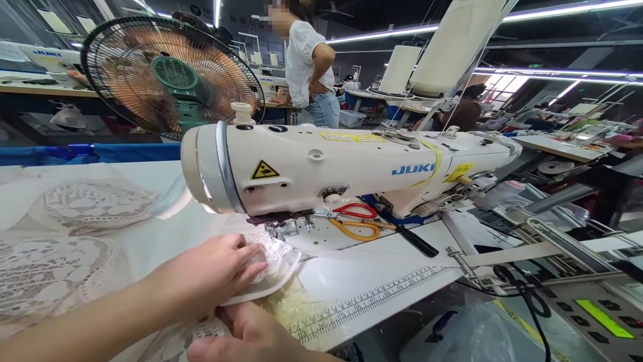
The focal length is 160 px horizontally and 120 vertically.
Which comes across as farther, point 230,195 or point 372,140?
point 372,140

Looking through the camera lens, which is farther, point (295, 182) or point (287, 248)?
point (287, 248)

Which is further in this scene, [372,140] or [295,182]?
[372,140]

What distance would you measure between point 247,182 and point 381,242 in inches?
11.73

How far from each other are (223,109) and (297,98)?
59.7 centimetres

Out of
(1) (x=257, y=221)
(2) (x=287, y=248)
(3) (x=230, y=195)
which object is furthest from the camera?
(2) (x=287, y=248)

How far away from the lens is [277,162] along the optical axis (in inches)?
5.13

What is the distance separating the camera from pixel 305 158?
138 millimetres

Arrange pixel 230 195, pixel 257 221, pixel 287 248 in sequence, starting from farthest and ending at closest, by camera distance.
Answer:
pixel 287 248 → pixel 257 221 → pixel 230 195

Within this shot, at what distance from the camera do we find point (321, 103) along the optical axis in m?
1.053

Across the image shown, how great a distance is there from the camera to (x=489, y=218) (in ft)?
1.465

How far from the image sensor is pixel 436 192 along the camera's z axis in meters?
0.281

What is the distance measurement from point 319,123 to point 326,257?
112.6 centimetres

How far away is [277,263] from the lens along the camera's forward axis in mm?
244

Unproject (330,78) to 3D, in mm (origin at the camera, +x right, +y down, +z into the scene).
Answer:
(7, -847, 992)

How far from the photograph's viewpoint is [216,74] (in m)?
0.571

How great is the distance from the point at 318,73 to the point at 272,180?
3.464ft

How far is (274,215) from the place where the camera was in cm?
19.0

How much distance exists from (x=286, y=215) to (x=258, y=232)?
5.20 inches

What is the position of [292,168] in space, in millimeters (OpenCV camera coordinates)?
(-31, -14, 135)

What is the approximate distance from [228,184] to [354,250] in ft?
0.877

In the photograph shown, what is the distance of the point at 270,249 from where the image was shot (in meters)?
0.262

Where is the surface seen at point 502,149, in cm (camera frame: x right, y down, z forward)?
(29.8, -7.3, 27.4)
